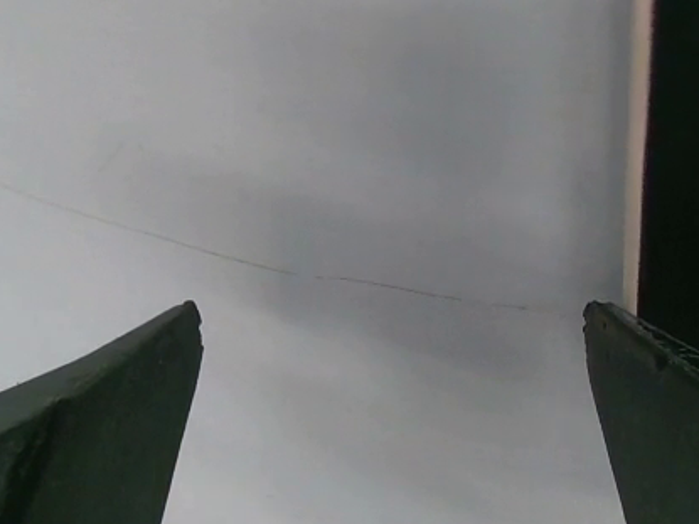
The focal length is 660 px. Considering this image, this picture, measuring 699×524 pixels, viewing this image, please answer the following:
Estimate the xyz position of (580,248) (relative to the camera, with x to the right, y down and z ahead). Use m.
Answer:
(0.052, -0.003, 0.144)

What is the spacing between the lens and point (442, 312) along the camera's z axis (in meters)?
0.171

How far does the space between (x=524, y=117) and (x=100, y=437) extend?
0.100 m

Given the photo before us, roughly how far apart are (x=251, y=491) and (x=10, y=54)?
0.571 feet

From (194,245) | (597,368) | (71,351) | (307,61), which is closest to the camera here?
(597,368)

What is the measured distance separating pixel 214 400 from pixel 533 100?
161mm

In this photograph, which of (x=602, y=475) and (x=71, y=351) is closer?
(x=602, y=475)

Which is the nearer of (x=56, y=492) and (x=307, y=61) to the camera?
(x=56, y=492)

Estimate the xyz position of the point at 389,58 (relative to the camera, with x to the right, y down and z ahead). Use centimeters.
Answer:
(0.9, -4.6, 14.7)

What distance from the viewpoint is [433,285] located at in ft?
0.554

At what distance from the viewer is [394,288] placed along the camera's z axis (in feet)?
0.578

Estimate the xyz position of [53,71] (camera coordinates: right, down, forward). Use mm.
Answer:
(-92, -59, 208)

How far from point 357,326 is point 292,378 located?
0.038 meters

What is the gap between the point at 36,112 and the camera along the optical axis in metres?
0.221

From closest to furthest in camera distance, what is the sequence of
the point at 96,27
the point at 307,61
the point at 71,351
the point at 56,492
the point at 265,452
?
the point at 56,492 → the point at 307,61 → the point at 96,27 → the point at 265,452 → the point at 71,351

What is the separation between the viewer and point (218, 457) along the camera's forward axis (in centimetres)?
25.7

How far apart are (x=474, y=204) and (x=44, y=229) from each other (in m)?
0.171

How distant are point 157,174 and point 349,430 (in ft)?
0.326

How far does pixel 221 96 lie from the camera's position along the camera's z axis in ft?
0.583

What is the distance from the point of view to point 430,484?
0.668 ft

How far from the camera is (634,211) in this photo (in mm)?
133

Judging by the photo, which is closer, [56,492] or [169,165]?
[56,492]

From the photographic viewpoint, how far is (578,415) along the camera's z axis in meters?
0.164
